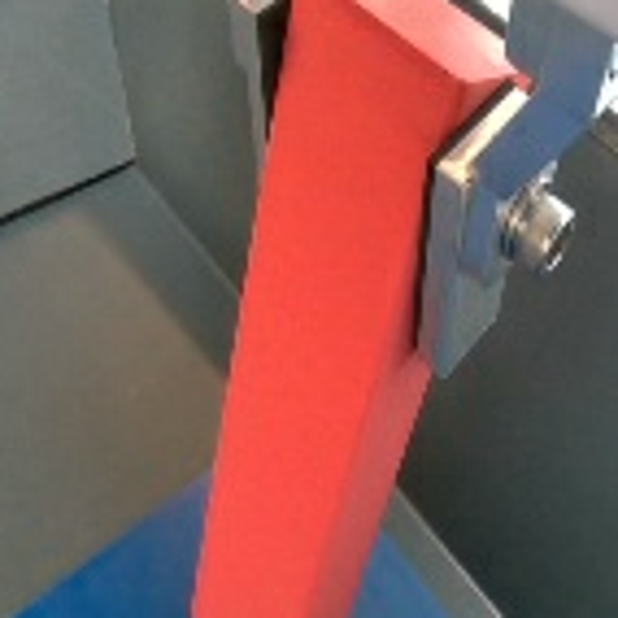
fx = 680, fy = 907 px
Between the surface at (581, 576) and the surface at (19, 89), the nearer to the camera turns out to be the surface at (581, 576).
Looking through the camera, the surface at (206, 128) is about 362mm away.
The distance between the lens and the surface at (485, 446) is 279mm.
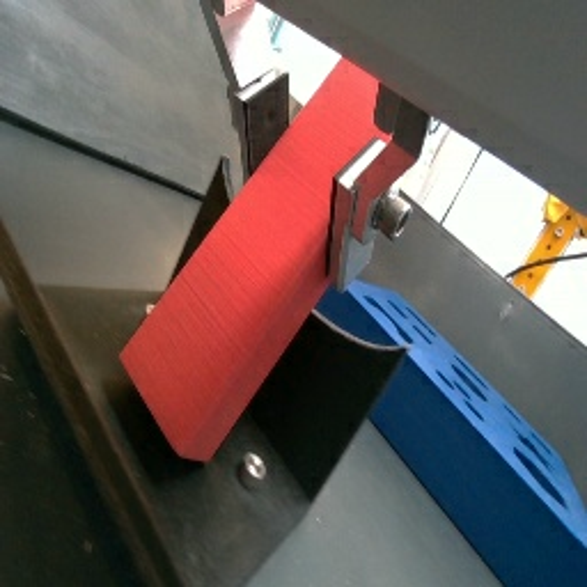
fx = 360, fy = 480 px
Between the surface at (368, 49) and the surface at (159, 358), the nearer to the camera turns out to be the surface at (368, 49).
Looking through the camera, the surface at (368, 379) is about 149mm away.
The distance between the lens and the surface at (35, 274) is 163mm.
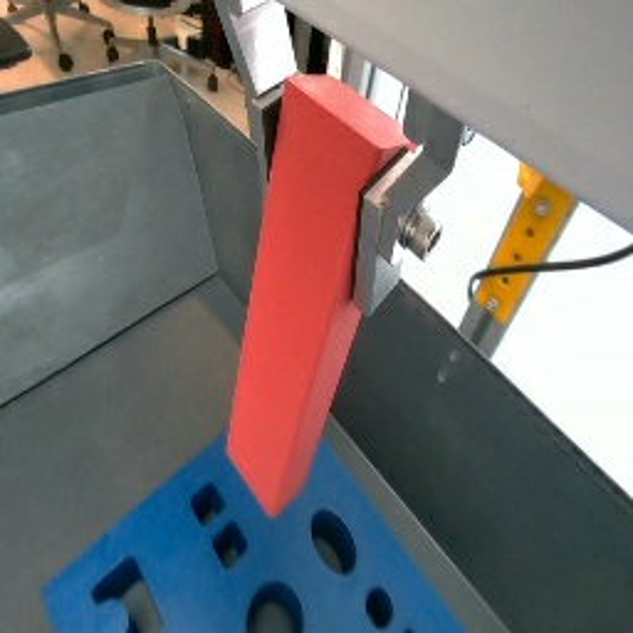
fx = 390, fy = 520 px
Between the surface at (119, 40) and the surface at (332, 537), the nearer to the camera turns out to be the surface at (332, 537).
Looking through the camera, the surface at (157, 23) is about 2655mm away.
The distance between the lens and the surface at (473, 332) is 387mm.
